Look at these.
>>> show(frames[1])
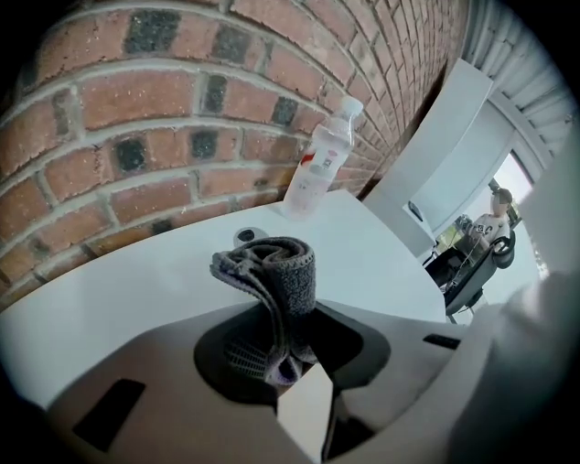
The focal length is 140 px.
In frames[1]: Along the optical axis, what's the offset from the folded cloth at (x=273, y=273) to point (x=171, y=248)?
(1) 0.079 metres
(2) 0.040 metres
(1)
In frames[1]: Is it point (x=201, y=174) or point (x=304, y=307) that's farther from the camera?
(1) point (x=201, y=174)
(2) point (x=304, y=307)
(1)
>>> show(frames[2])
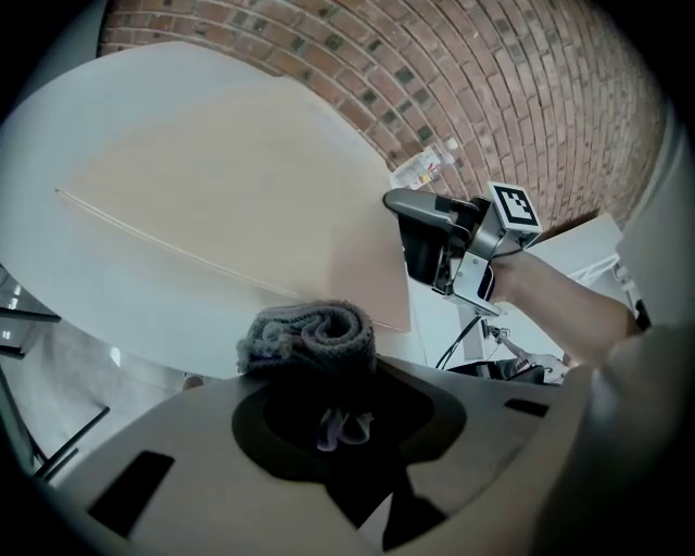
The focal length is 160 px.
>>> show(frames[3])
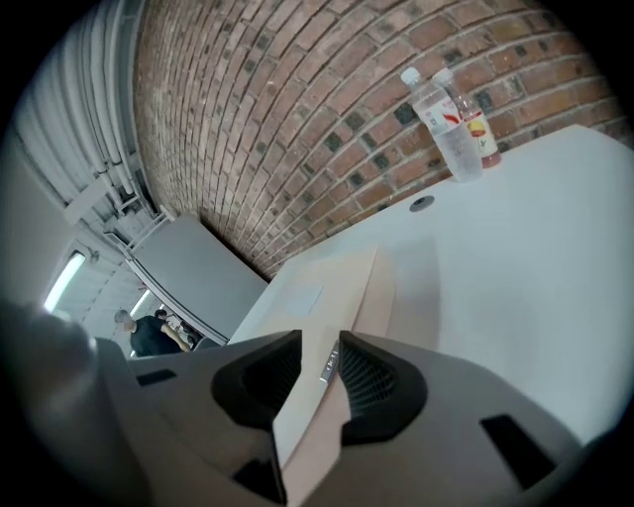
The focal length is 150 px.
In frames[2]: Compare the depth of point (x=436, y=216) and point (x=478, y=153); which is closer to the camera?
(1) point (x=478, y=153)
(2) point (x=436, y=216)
(2)
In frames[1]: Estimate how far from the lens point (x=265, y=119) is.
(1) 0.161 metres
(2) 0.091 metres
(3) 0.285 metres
(1)
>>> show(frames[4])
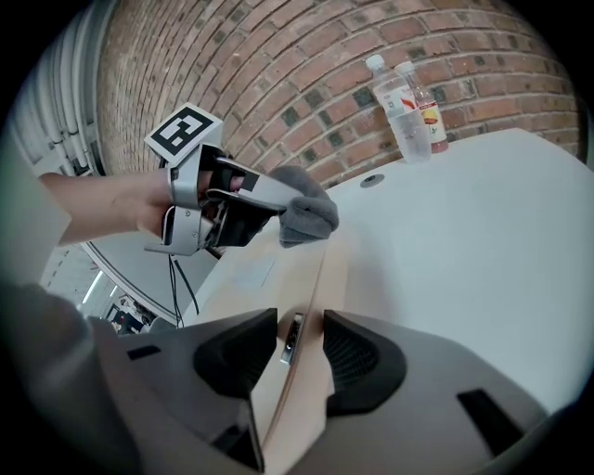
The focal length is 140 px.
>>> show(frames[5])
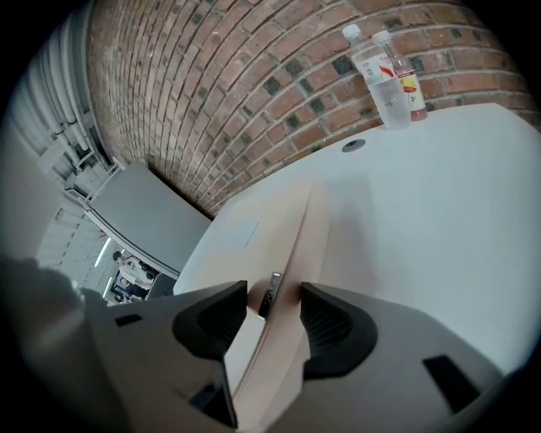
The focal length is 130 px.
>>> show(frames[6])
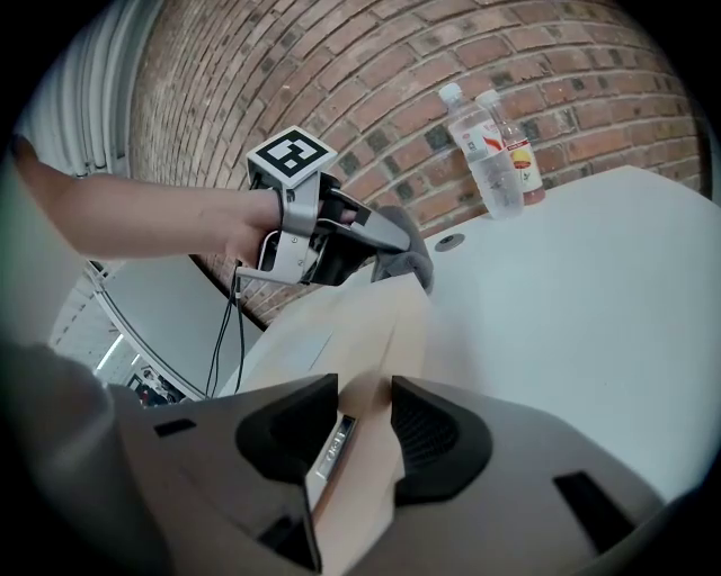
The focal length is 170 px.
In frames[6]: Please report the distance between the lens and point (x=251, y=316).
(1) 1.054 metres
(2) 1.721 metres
(1)
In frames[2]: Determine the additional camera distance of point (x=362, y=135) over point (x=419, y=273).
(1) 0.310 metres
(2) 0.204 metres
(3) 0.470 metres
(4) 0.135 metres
(2)
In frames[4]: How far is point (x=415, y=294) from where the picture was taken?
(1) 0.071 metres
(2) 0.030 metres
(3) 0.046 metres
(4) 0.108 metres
(4)
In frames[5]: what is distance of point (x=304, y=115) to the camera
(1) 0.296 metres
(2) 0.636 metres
(1)
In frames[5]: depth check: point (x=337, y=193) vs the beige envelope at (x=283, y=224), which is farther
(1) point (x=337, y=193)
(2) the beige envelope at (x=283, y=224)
(1)
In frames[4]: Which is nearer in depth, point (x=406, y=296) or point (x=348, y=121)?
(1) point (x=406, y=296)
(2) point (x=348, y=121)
(1)
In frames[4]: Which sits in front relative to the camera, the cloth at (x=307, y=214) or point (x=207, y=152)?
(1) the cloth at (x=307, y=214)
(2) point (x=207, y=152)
(2)
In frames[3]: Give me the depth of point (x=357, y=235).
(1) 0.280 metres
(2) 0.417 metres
(2)
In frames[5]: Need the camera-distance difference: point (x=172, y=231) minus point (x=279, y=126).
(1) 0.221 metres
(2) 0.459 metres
(2)
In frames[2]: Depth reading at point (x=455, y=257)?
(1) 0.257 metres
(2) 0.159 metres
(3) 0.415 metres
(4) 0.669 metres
(2)
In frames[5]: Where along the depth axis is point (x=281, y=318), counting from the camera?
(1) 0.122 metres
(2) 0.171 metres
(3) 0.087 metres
(3)
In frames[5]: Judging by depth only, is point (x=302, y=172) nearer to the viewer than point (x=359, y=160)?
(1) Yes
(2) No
(2)
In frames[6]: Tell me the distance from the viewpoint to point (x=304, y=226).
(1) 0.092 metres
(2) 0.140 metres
(2)
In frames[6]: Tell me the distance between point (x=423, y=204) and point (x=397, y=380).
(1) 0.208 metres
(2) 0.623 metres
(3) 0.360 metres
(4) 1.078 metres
(3)
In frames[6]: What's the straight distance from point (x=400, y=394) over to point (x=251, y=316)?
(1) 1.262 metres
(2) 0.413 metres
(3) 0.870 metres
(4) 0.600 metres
(1)
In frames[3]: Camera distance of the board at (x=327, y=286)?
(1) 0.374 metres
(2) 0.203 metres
(2)
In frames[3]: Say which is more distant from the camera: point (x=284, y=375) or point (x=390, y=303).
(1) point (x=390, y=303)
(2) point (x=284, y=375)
(1)
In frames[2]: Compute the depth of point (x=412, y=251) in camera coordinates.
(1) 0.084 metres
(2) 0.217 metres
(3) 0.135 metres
(2)
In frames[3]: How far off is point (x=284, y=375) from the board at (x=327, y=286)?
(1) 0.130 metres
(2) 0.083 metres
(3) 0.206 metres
(1)
